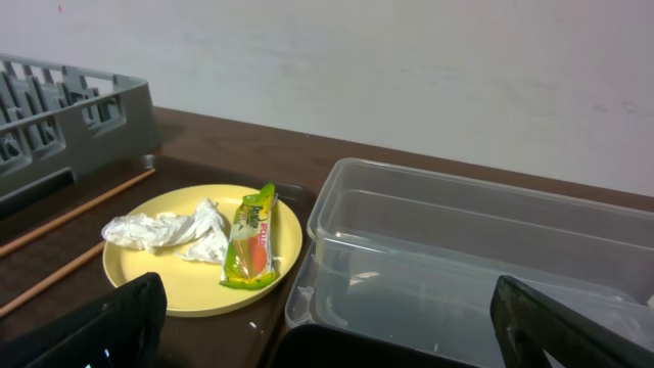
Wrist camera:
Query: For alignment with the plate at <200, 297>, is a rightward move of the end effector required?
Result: No.
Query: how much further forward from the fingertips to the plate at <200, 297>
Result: 5.7 in.
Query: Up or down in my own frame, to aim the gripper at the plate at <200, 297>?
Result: Down.
